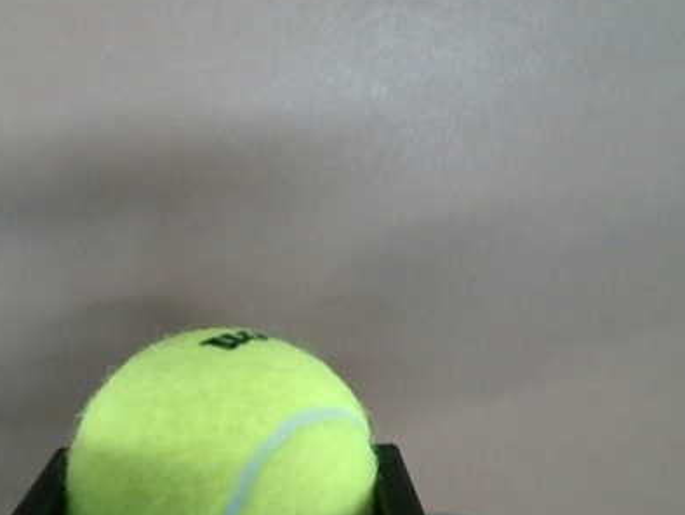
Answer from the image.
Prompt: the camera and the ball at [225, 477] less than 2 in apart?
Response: no

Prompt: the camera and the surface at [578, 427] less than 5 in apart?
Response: no

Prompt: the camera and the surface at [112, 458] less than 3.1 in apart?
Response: no

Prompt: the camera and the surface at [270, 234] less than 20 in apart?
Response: yes

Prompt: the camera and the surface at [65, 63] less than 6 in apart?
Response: no

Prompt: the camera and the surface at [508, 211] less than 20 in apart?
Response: yes

